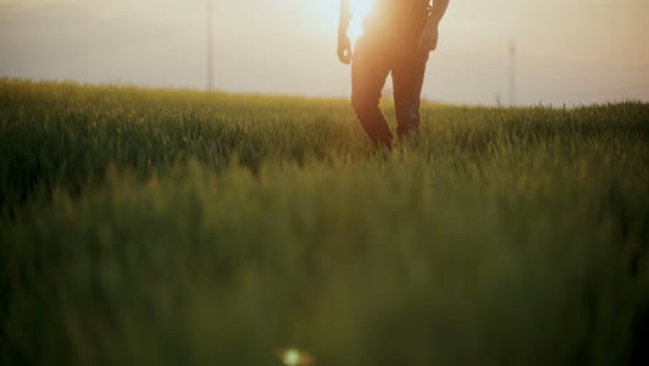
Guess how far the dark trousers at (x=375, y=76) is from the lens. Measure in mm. Approximately 4291mm.
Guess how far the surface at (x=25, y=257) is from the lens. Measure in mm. Approximately 2208mm.
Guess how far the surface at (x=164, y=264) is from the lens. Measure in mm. Approximately 2030mm.
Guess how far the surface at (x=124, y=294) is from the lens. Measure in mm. Approximately 1948mm.
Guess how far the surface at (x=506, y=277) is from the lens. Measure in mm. Approximately 1857mm.
